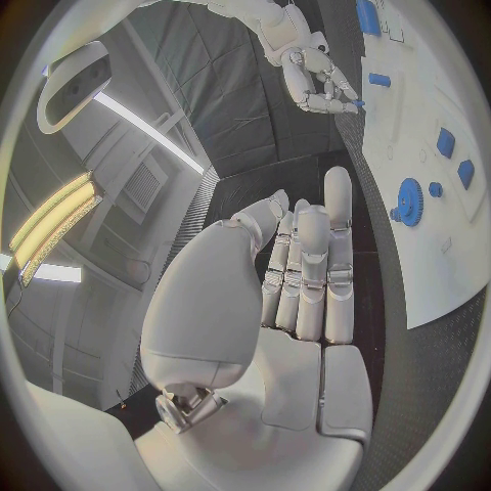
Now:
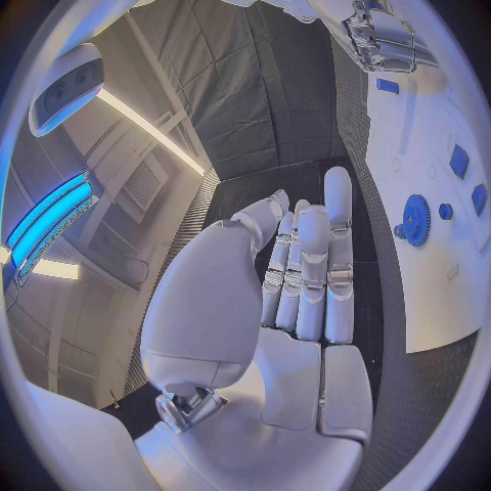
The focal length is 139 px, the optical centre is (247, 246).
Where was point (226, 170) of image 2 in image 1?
[225, 168]
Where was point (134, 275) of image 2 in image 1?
[136, 276]
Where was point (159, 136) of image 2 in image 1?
[157, 136]
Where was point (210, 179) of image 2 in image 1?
[209, 177]
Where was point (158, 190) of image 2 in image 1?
[157, 191]
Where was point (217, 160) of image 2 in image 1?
[216, 158]
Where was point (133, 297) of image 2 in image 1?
[136, 298]
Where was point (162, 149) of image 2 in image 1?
[160, 150]
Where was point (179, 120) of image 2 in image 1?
[177, 120]
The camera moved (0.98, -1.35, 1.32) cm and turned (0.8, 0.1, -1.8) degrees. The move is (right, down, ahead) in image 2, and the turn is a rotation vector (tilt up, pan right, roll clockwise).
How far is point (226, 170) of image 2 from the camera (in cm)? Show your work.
In image 1: (225, 168)
Lens distortion: too large to triangulate
Depth by eye ≈ 139.2 cm
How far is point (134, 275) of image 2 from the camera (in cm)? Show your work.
In image 1: (136, 276)
Lens distortion: too large to triangulate
Depth by eye ≈ 126.8 cm
